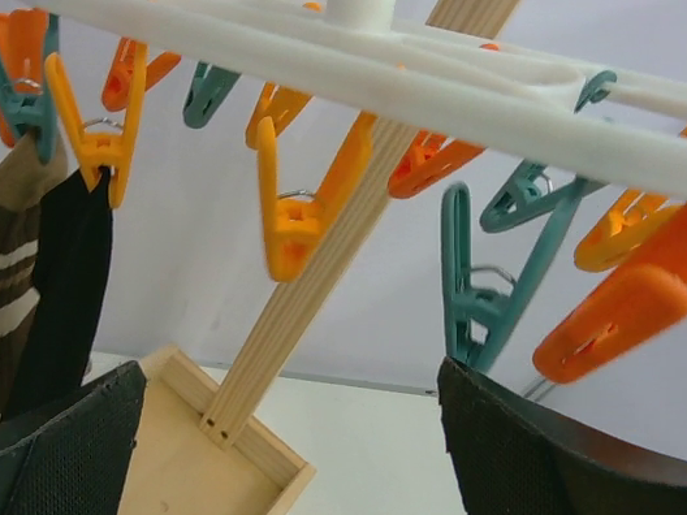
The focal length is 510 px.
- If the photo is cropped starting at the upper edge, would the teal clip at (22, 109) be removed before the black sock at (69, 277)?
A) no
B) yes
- B) yes
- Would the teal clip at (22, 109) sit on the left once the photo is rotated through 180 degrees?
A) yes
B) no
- B) no
